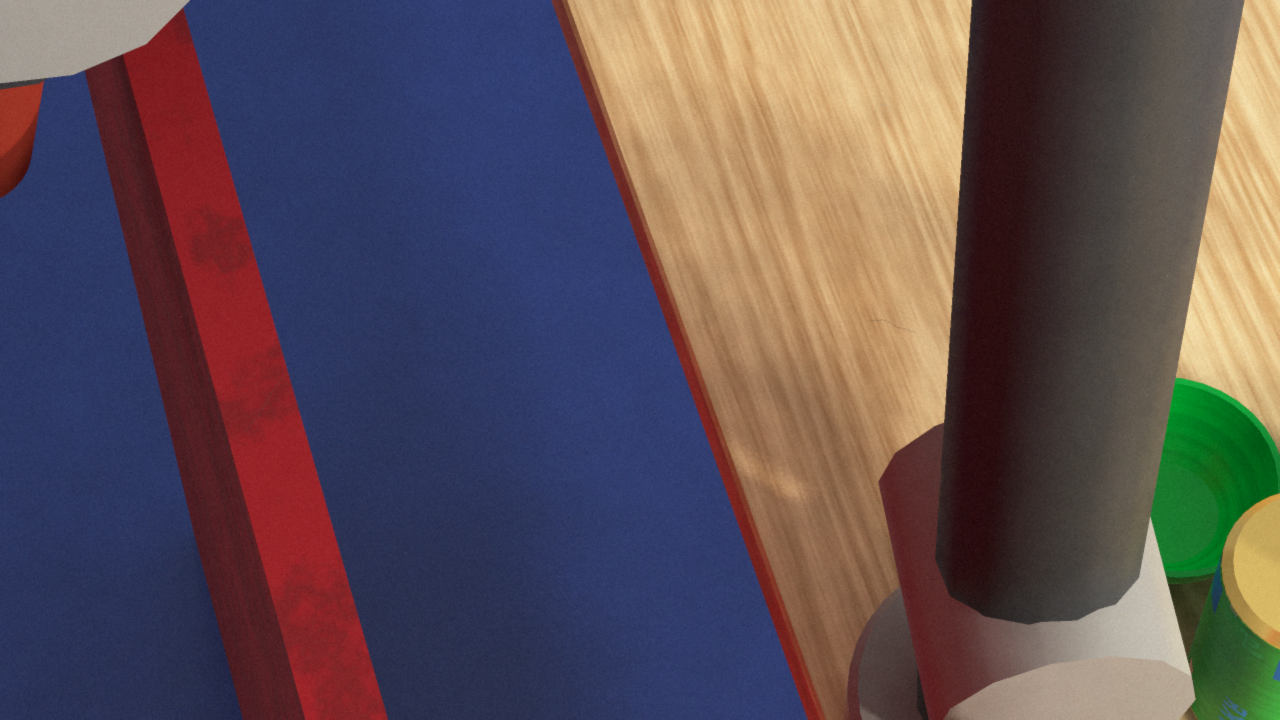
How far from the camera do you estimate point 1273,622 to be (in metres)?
1.306

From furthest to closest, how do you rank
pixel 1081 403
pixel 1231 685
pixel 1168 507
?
pixel 1168 507 → pixel 1231 685 → pixel 1081 403

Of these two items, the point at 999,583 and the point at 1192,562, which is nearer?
the point at 999,583

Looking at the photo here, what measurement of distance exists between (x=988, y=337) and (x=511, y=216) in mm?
1334

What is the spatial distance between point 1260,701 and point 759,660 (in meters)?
0.892

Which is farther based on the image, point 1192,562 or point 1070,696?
point 1192,562

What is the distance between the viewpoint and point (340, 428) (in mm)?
2308

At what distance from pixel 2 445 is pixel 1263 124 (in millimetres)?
1048

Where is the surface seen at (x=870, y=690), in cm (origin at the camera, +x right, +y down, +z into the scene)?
(9.4, 13.4, 137.3)

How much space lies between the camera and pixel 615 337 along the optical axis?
2.346 metres

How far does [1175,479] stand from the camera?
145.8 cm

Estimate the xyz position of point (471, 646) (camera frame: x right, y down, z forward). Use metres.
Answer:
(-0.111, 0.188, 2.224)

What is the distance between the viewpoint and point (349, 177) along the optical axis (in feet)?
7.915

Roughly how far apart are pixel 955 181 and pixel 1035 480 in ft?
1.380

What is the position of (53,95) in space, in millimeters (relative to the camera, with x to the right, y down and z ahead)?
(-424, -191, 2448)

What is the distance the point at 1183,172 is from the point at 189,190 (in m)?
0.288

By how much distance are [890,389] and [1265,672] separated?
23.6 centimetres

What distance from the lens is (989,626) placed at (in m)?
1.239

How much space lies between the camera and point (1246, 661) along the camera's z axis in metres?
1.329

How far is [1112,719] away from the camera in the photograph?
4.180ft

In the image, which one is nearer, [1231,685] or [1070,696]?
[1070,696]

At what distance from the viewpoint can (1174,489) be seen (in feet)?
4.777

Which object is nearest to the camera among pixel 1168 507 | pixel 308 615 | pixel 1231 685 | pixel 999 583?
pixel 308 615
